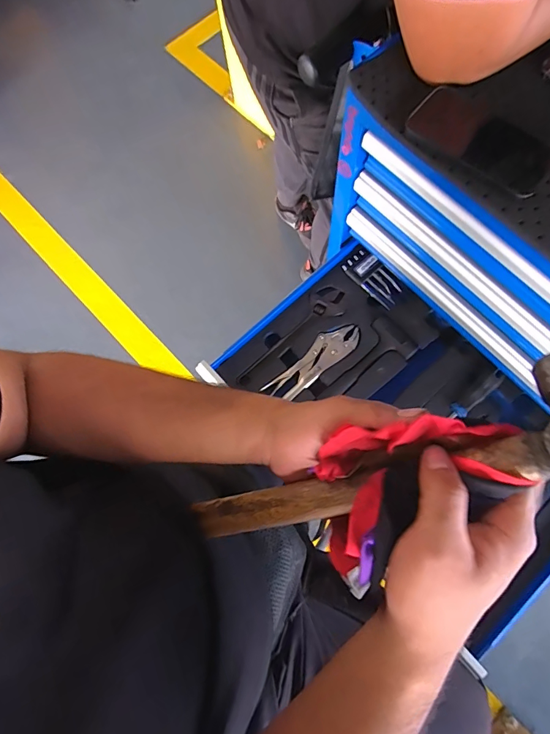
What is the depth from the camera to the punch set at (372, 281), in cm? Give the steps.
Opposite edges: (348, 254), (397, 299)
Actual span across the view ≈ 12.1 cm
Span in the image = sqrt((397 - 348)^2 + (299 - 254)^2) = 67 px
Focal length ≈ 410 px
Distance = focal length * actual span / span in the image = 410 * 12.1 / 67 = 74.0 cm
